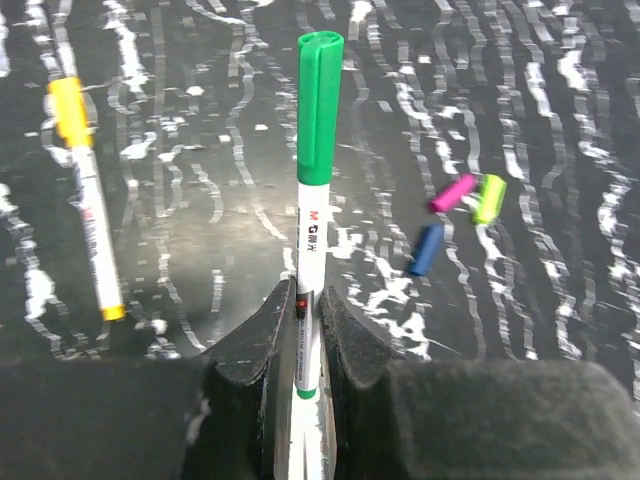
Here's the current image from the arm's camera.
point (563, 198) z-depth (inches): 14.3
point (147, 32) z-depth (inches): 9.9
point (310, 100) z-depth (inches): 4.0
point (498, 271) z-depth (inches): 13.0
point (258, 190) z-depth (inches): 10.5
